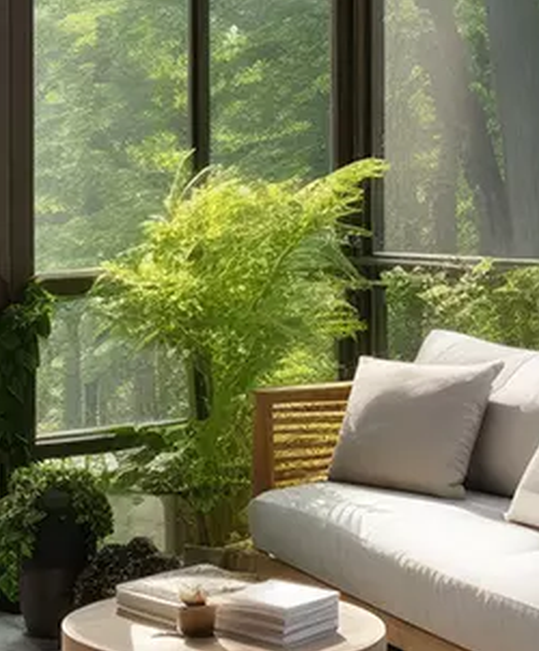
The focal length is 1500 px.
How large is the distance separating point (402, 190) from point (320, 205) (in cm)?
67

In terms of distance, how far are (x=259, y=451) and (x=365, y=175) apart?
4.23 ft

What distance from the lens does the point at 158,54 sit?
5.72 m

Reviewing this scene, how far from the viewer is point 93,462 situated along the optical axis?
5.65 meters

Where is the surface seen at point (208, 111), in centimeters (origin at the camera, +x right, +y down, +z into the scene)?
(-24, -85, 590)

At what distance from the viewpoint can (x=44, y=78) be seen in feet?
17.7

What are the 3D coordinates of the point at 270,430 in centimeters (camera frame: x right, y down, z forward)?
(0, 36, 518)

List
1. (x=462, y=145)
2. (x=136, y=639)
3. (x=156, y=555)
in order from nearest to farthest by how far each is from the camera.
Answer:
(x=136, y=639) < (x=156, y=555) < (x=462, y=145)

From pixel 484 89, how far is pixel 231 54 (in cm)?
102

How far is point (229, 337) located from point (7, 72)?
49.0 inches

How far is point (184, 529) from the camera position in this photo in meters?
5.65

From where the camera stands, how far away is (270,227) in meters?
5.47

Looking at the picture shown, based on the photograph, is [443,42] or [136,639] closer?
[136,639]

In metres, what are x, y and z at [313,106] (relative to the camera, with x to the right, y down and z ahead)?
(0.19, -0.92, 6.26)

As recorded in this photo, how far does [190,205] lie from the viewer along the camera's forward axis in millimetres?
5428

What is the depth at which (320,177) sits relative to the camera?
20.7ft

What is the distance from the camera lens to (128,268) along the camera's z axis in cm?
540

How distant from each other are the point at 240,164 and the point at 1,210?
113 cm

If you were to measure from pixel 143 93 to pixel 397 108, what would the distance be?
1140 mm

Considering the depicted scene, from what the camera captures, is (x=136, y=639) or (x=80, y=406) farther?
(x=80, y=406)

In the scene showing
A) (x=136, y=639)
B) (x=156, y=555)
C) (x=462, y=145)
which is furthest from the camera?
(x=462, y=145)

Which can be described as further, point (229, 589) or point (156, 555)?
point (156, 555)

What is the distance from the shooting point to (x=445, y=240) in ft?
19.6
